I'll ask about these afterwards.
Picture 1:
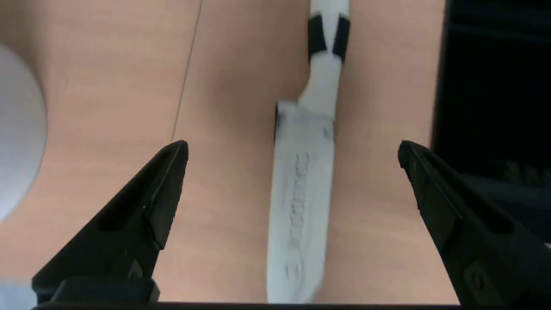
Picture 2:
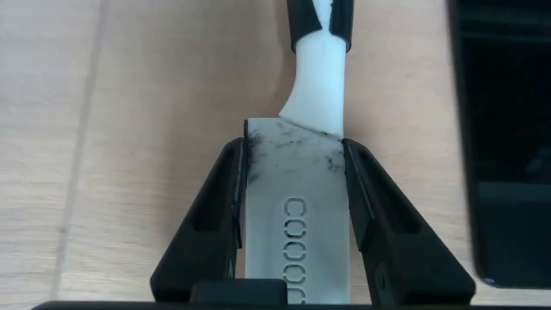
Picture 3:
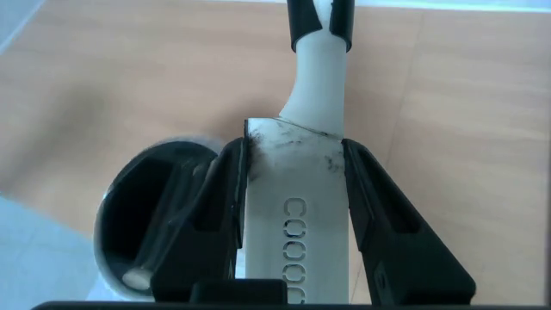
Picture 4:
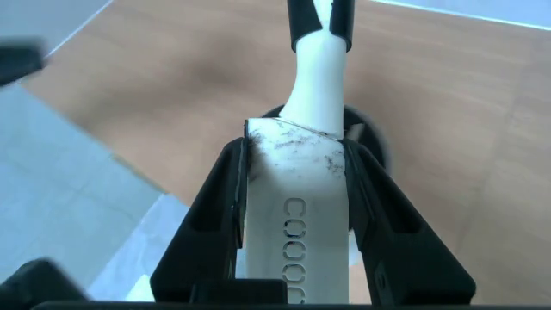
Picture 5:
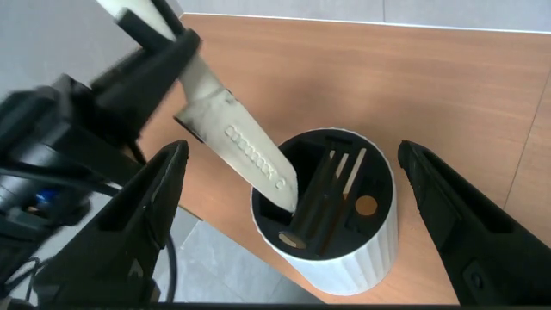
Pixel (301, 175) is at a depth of twelve inches.
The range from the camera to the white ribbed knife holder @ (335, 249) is ten inches.
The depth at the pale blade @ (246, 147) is nine inches.
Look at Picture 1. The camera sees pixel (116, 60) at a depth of ten inches.
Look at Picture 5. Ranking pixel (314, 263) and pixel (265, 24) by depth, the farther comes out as pixel (265, 24).
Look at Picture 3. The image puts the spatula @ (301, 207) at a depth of five inches.
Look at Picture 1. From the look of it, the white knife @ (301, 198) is eight inches from the camera.
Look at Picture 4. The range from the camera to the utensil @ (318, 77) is five inches.
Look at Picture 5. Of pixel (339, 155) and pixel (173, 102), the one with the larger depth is pixel (173, 102).
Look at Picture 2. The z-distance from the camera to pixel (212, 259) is three inches.
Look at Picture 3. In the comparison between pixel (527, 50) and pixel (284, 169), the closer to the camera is pixel (284, 169).
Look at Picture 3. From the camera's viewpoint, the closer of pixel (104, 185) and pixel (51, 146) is pixel (104, 185).
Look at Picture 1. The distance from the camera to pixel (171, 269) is nine inches.
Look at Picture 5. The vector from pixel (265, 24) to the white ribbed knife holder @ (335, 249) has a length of thirty-three inches.
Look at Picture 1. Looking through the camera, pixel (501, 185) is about nine inches away.
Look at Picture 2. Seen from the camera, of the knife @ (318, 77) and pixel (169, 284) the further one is the knife @ (318, 77).
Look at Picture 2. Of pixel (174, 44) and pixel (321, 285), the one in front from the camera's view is pixel (321, 285).
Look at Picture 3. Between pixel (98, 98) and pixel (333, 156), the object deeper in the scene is pixel (98, 98).
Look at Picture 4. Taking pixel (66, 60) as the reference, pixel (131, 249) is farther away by twenty-one inches.
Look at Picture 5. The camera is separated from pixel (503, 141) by eighteen inches.
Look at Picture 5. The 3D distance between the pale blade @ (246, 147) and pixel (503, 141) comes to eighteen inches.
